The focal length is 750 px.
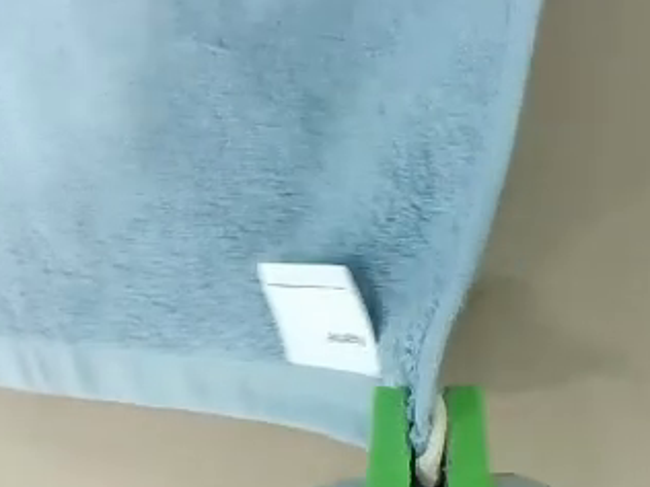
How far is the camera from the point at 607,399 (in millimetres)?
195

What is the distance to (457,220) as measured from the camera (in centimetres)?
18.7

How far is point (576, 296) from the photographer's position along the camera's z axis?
0.619ft

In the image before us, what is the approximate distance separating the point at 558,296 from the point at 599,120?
0.158 feet

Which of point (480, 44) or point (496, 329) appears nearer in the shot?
point (480, 44)

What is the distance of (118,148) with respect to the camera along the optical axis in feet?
0.688

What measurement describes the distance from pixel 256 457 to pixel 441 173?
108 mm

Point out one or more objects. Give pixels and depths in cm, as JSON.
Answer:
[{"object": "small white tag", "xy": [319, 315], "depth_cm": 20.4}]

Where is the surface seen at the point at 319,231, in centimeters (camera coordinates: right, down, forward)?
(-0.1, -0.3, 19.7)

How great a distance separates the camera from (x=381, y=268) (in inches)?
7.63

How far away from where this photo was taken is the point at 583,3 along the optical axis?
16.7cm

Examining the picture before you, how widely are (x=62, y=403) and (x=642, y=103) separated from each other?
205 millimetres

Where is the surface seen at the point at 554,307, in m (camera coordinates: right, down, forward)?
(0.060, 0.017, 0.191)

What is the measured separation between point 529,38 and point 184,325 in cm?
12.8

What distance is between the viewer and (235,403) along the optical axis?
0.224 metres

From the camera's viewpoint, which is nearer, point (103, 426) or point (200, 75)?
point (200, 75)

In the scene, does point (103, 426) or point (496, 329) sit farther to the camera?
point (103, 426)

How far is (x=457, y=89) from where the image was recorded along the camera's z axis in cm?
18.0
